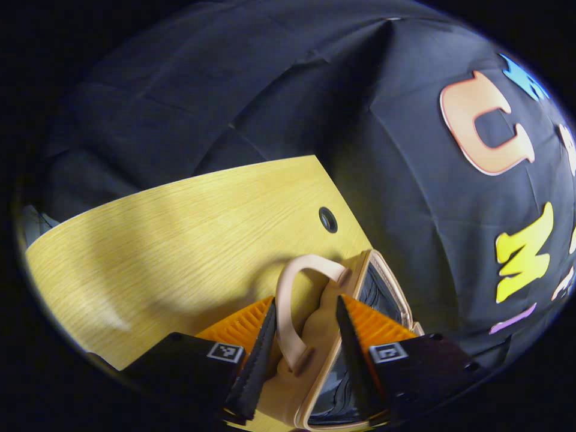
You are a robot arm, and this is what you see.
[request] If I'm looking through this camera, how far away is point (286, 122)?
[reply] approximately 39.9 centimetres
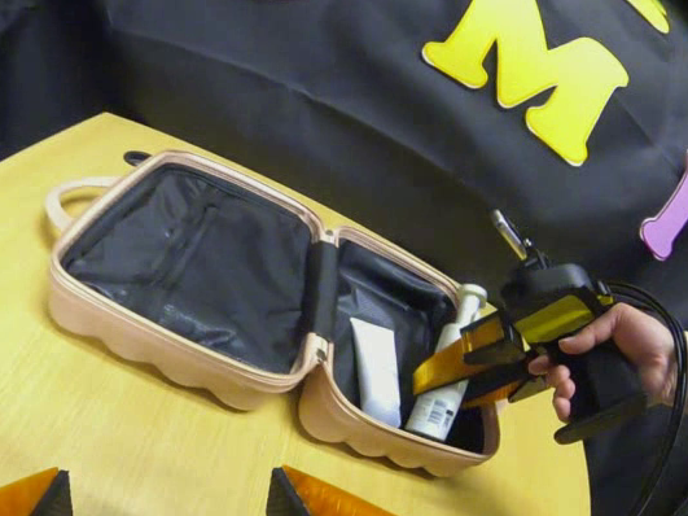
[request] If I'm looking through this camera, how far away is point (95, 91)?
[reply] approximately 56.0 centimetres
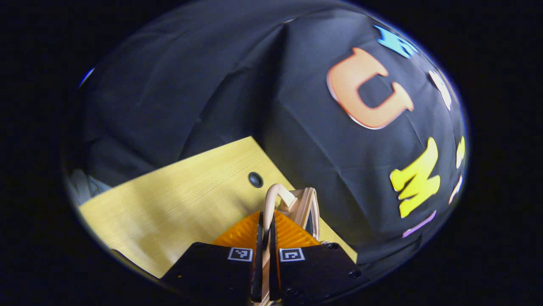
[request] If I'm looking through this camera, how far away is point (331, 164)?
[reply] approximately 39.5 centimetres
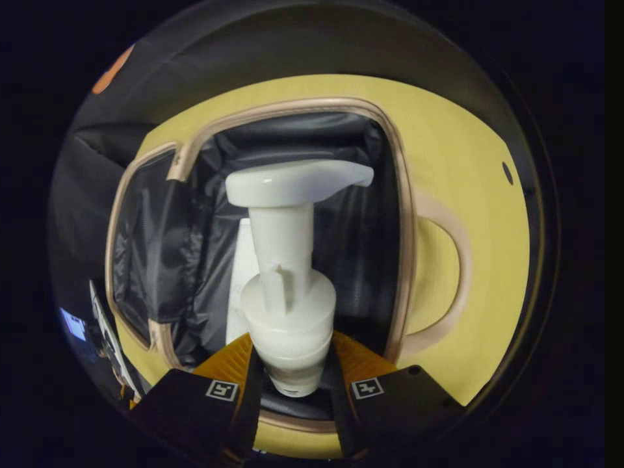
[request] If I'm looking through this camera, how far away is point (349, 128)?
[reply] approximately 21.2 centimetres
